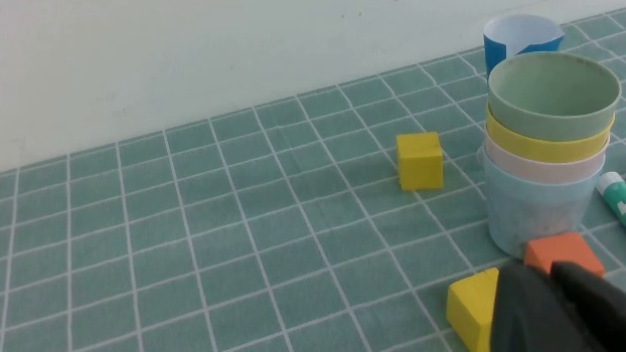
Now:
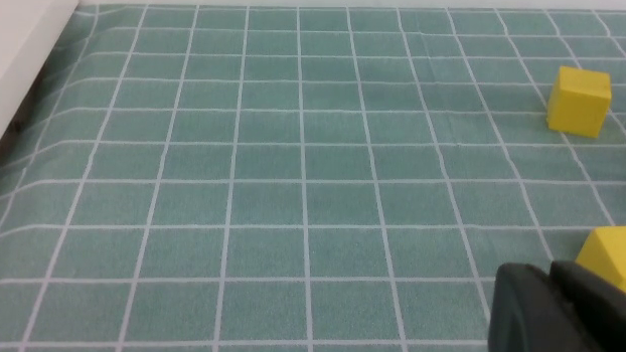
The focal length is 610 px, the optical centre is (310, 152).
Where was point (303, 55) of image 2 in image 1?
[179, 179]
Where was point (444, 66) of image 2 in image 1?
[305, 154]
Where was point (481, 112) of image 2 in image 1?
[345, 190]
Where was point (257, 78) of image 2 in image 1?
[141, 216]
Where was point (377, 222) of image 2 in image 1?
[279, 329]
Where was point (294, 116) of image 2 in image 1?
[183, 244]
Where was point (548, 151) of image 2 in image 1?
[406, 212]
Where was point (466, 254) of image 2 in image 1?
[359, 335]
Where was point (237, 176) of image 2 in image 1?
[143, 324]
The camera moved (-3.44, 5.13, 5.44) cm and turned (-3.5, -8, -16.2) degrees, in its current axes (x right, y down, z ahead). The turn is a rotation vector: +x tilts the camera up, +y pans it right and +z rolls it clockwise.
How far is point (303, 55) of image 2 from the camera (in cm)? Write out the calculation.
Same point in image 1: (179, 179)
Lens distortion: small
Without the rotation = (179, 179) rotated by (3.5, 8, 16.2) degrees = (268, 117)
Shift in y = 117 - 55 = 62 px
Pixels from centre = 117 - 152 = -35 px
Depth = (focal length · move down - pixels from centre · move ahead) / shift = (610 · 5.13 - (-35) · 5.44) / 62 = (3129.3 - (-190.4)) / 62 = 3319.7 / 62 = 53.5 cm
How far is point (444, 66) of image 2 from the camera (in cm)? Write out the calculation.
Same point in image 1: (305, 154)
Lens distortion: small
Without the rotation = (305, 154) rotated by (3.5, 8, 16.2) degrees = (394, 128)
Shift in y = 128 - 66 = 62 px
Pixels from centre = 128 - 152 = -24 px
Depth = (focal length · move down - pixels from centre · move ahead) / shift = (610 · 5.13 - (-24) · 5.44) / 62 = (3129.3 - (-130.56)) / 62 = 3259.86 / 62 = 52.6 cm
